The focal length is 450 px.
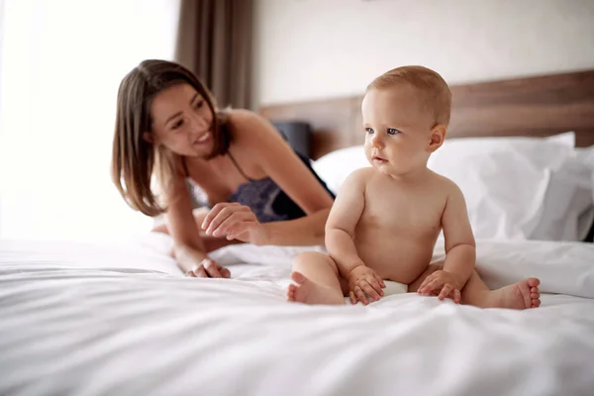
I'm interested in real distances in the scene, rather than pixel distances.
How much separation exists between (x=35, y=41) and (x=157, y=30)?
68cm

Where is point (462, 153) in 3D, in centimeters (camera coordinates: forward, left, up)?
(162, -59, 16)

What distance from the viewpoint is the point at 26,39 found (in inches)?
79.0

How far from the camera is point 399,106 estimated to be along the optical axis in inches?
31.3

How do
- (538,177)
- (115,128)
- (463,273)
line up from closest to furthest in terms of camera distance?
(463,273), (115,128), (538,177)

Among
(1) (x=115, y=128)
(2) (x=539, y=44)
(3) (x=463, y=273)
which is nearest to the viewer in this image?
(3) (x=463, y=273)

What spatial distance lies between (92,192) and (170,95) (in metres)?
1.10

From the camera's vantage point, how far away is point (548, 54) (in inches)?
75.4

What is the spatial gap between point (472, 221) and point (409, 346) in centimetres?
109

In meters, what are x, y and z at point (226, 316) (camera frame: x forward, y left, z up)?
(0.55, 0.09, -0.14)

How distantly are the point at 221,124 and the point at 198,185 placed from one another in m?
0.29

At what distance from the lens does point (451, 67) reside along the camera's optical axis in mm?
2043

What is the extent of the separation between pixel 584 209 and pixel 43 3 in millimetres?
2361

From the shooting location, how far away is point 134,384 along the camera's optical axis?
450 mm

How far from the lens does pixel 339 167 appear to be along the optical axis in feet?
6.16

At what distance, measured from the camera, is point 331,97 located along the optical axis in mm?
2531

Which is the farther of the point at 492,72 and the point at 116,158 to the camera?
the point at 492,72

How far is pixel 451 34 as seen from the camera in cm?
204

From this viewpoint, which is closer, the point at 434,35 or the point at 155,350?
the point at 155,350

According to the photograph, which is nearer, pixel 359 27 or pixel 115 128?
pixel 115 128

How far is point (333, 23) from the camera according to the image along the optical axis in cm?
250

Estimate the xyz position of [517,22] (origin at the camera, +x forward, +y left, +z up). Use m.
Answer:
(1.95, -0.95, 0.75)

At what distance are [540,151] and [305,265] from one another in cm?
119
